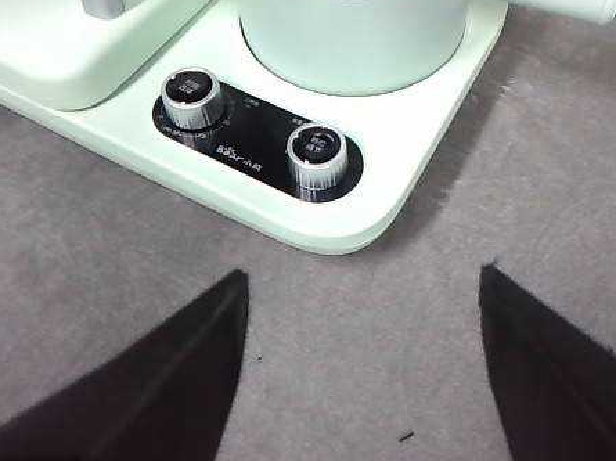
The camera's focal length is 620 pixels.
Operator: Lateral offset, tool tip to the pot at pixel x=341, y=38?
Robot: 12mm left.
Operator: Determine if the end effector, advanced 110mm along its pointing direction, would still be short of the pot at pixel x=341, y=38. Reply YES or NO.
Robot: YES.
